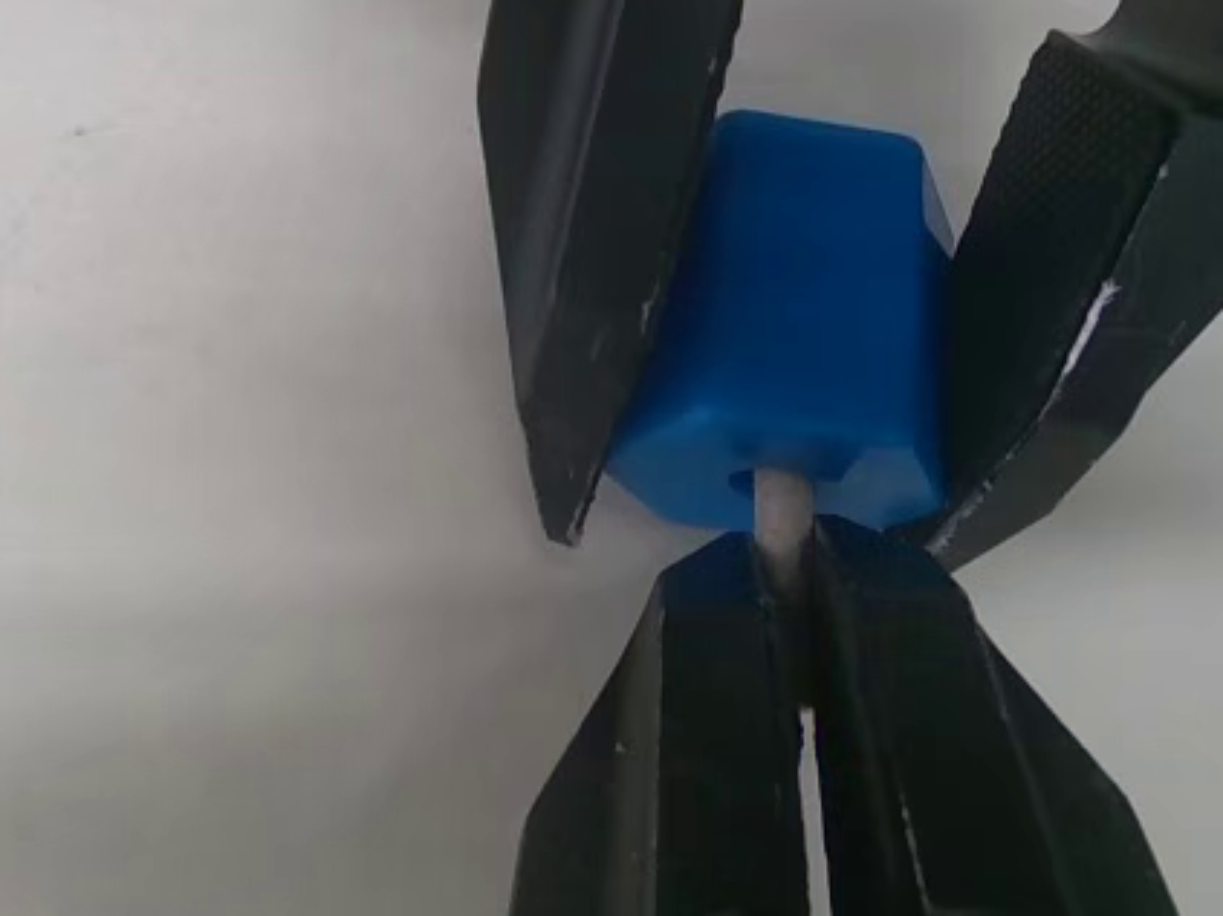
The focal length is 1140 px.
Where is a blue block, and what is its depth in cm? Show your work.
Position in the image: (796, 319)
Edge pixels: (776, 465), (785, 115)
Span in the image = √((785 - 776)² + (465 - 115)²) = 350 px
Actual span ≈ 2.9 cm
Depth = focal length × actual span / span in the image = 1140 × 2.9 / 350 = 9.4 cm
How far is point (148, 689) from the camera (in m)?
0.09
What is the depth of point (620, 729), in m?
0.07
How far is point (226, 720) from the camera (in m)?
0.09
